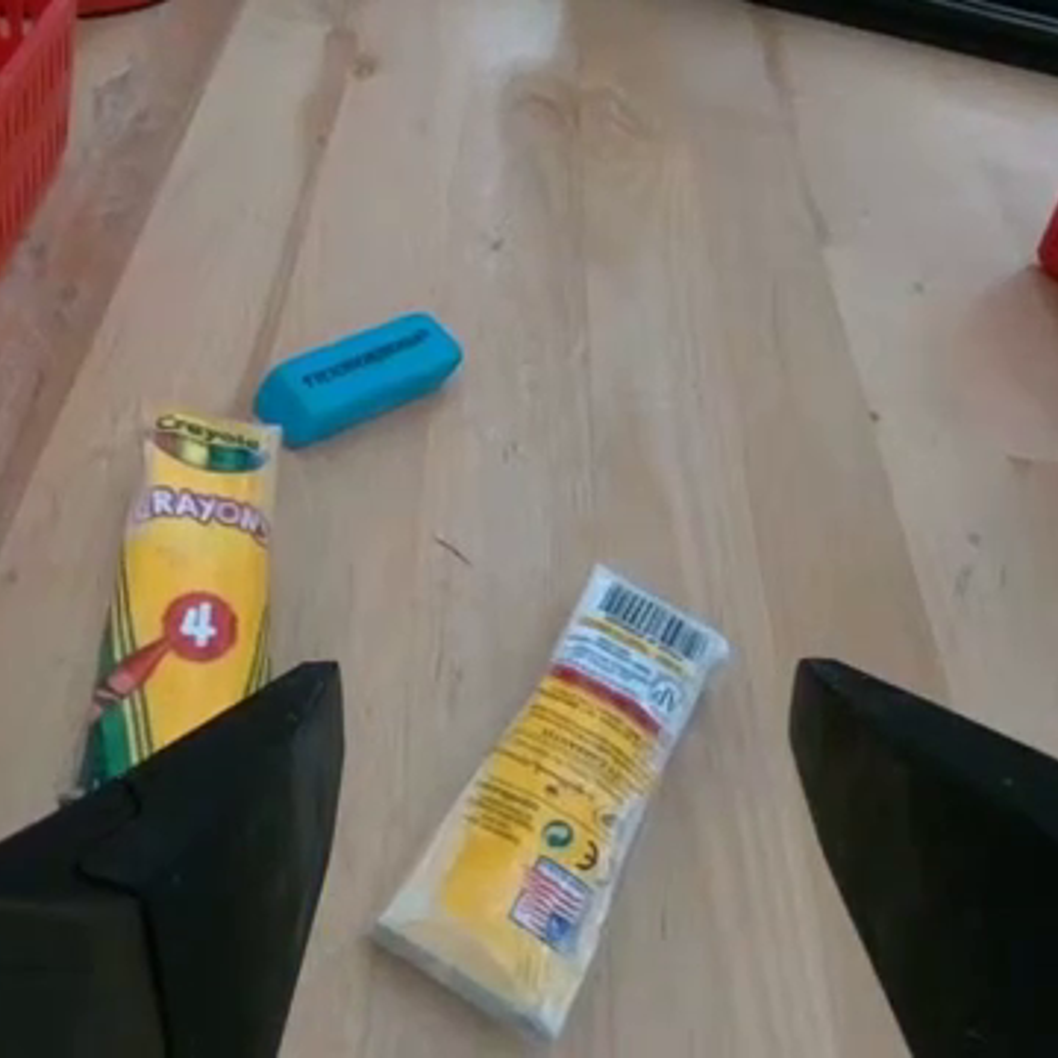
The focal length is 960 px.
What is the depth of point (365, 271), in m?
0.300
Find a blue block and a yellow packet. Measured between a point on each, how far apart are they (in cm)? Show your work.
Blue block: at (360, 374), depth ~ 25.5 cm
Yellow packet: at (559, 792), depth ~ 18.5 cm
Offset across the image ~ 10.4 cm
Depth offset = 25.5 - 18.5 = 7.0 cm
Straight-line distance = sqrt(offset across the image**2 + depth offset**2) = sqrt(10.4**2 + 7.0**2) = 12.5 cm
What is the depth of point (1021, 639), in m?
0.259
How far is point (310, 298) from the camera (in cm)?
28.8
